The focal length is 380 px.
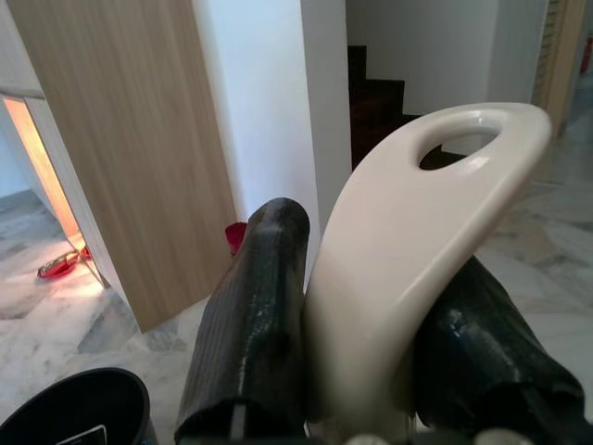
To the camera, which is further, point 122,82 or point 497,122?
point 122,82

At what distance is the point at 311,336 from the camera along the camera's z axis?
63 mm

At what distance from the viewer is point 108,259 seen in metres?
1.125

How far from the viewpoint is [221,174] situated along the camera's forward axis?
1256mm

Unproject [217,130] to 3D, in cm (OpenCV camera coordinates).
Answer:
(-25.1, -27.6, 119.4)

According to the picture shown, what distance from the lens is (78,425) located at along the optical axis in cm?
79.3

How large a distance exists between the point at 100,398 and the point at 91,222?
500 millimetres

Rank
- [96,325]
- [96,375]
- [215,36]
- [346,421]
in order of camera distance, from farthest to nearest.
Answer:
1. [96,325]
2. [215,36]
3. [96,375]
4. [346,421]

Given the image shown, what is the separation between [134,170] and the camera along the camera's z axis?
1.056 m

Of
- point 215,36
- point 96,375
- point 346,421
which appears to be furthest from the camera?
point 215,36

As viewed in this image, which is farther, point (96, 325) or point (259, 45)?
point (96, 325)

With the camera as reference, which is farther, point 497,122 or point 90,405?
point 90,405

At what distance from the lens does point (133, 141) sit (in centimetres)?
103.2

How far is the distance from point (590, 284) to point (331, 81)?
1.070 meters

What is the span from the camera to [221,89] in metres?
1.086

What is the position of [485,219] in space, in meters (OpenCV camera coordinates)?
(0.028, 0.000, 0.056)

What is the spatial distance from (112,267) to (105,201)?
0.221 meters

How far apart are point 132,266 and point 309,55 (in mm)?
795

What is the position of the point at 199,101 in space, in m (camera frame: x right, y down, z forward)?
(-0.290, -0.347, 1.127)

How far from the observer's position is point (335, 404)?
0.060m

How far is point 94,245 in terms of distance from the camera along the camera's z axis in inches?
49.35

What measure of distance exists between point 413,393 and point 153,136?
1.119 m

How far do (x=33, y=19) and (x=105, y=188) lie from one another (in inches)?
16.12
